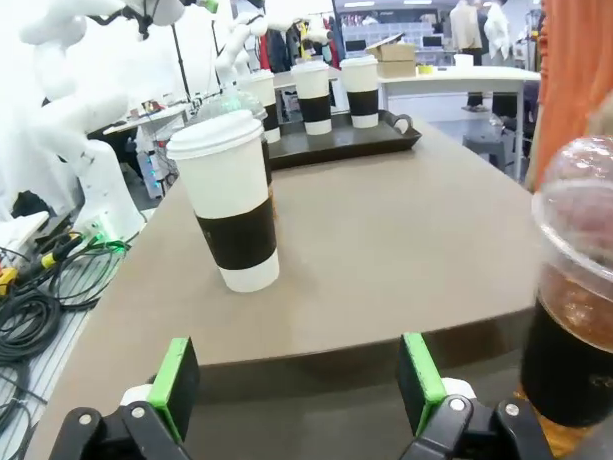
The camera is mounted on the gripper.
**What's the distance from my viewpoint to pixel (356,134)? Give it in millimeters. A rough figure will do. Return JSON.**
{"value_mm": 808}

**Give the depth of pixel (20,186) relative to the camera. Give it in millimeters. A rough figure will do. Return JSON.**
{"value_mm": 2377}

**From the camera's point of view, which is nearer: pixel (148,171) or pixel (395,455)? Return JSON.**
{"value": "pixel (395,455)"}

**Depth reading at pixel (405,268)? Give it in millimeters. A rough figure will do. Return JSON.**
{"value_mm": 361}

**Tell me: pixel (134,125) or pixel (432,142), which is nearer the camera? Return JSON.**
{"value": "pixel (432,142)"}

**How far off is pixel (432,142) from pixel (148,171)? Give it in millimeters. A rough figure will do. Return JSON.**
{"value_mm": 2828}

